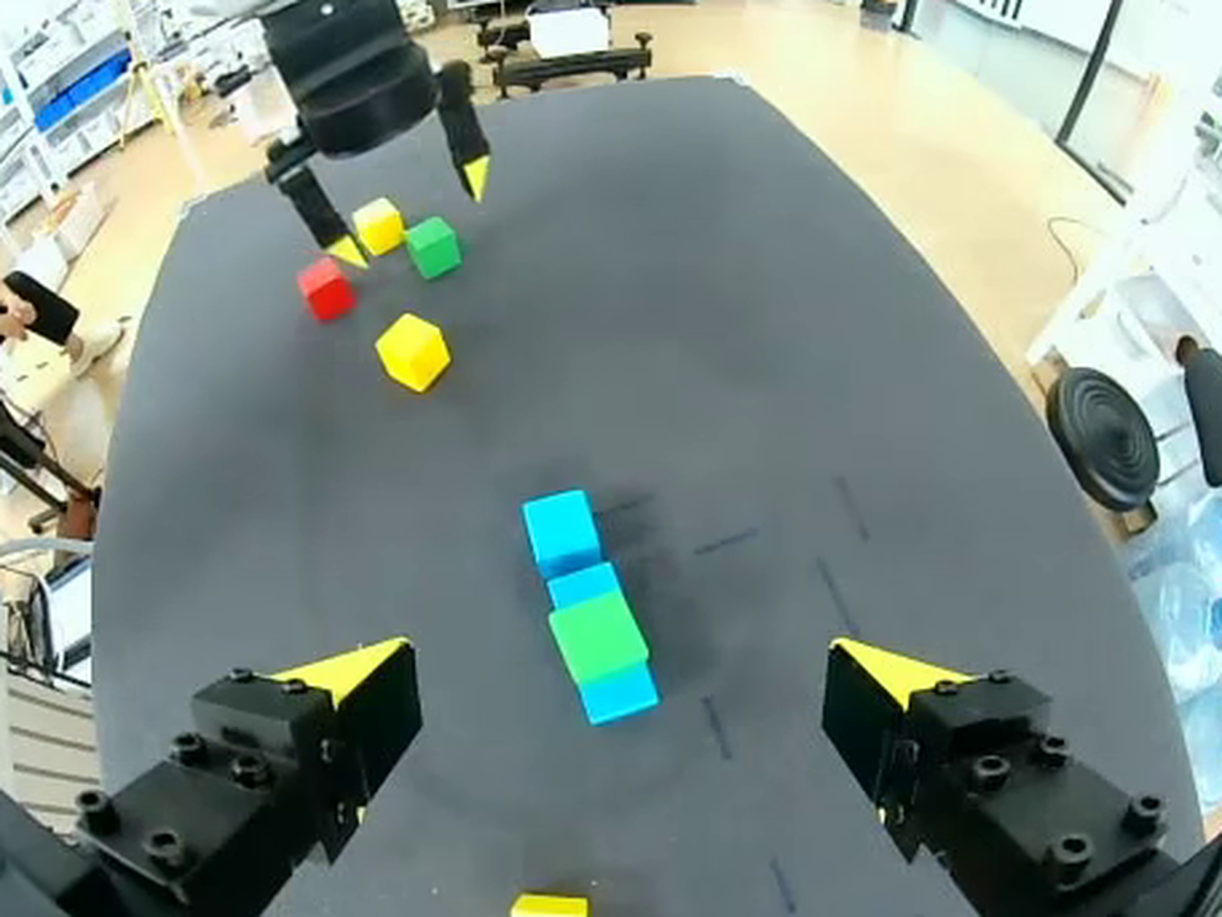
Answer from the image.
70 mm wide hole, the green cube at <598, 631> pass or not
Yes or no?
yes
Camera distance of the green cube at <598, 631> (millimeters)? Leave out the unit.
205
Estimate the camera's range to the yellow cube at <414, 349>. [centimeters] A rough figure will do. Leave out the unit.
31
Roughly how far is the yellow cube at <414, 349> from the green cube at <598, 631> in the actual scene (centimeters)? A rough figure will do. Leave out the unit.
20
